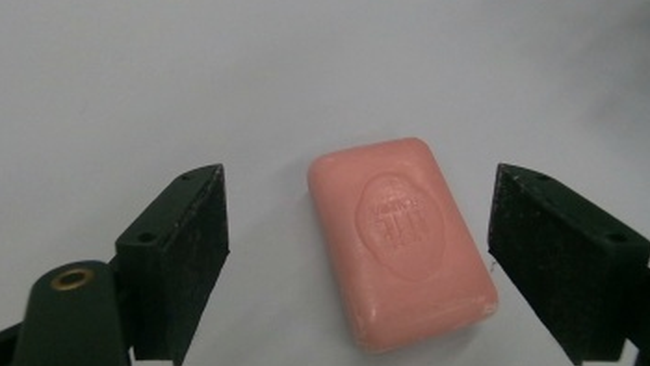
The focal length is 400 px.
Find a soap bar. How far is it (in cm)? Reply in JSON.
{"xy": [418, 292], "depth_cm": 13.7}
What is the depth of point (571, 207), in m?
0.08
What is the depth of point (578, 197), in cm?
8.1
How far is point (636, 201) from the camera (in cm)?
18.9
